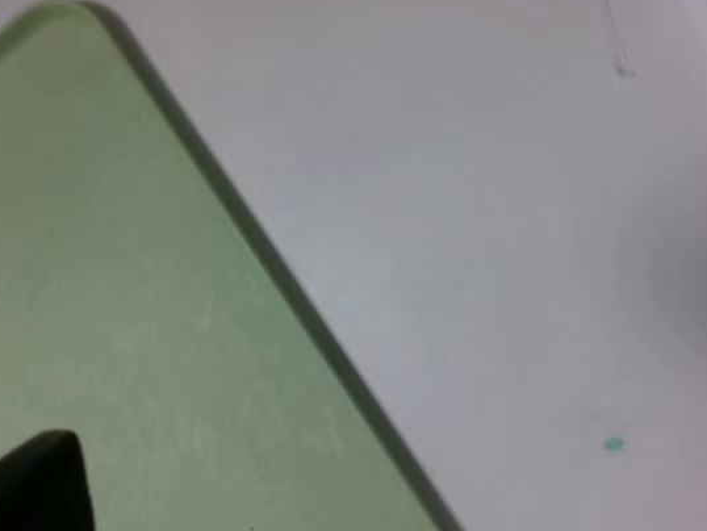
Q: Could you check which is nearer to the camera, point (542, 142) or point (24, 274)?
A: point (542, 142)
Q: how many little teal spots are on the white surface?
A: there's one teal spot on the white surface.
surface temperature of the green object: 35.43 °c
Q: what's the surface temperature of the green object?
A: the green object's surface temperature is 35.43 °c.
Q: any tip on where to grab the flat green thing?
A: grip it by the edge
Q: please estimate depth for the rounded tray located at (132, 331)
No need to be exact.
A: about 43 centimetres
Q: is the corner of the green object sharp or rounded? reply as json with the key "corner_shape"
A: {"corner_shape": "rounded"}
